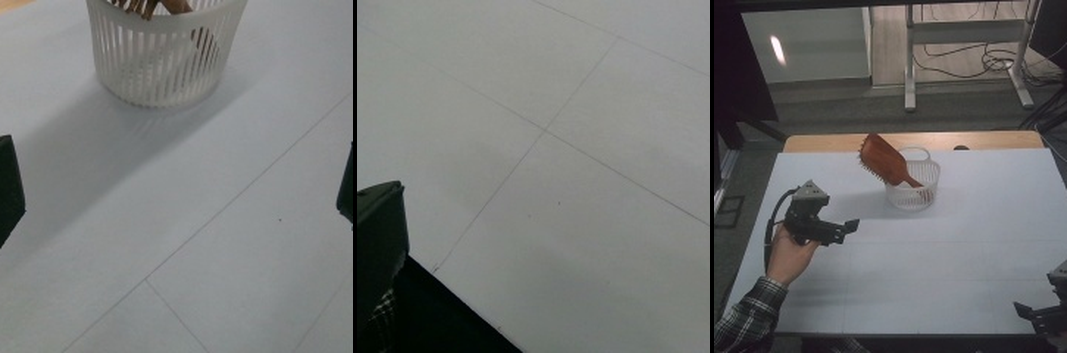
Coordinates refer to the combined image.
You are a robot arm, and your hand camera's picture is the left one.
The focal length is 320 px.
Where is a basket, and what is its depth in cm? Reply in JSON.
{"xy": [168, 54], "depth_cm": 22.7}
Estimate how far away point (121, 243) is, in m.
0.22
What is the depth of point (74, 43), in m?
0.32
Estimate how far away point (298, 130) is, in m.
0.29
